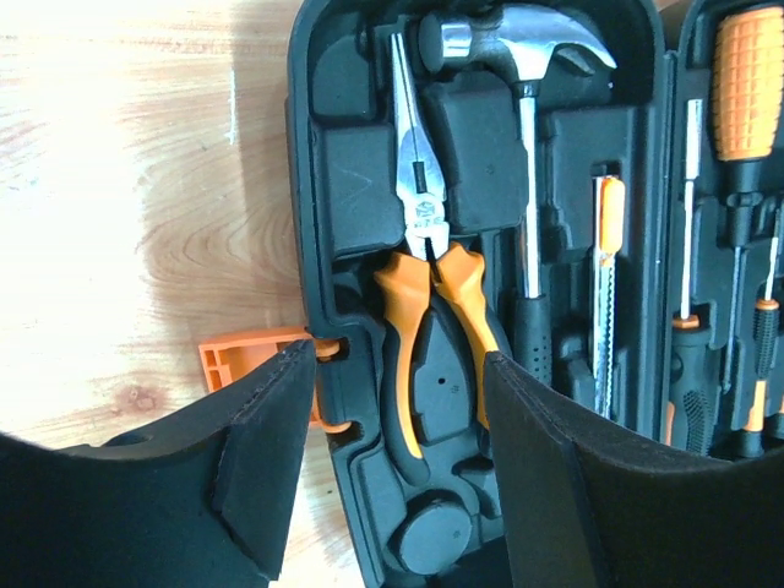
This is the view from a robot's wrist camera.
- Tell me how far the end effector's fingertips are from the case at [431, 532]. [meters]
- 0.101 m.
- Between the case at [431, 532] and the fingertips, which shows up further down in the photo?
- The case at [431, 532].
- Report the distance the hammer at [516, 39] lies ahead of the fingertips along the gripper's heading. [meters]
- 0.093 m.
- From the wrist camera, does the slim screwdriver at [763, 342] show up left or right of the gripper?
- Right.
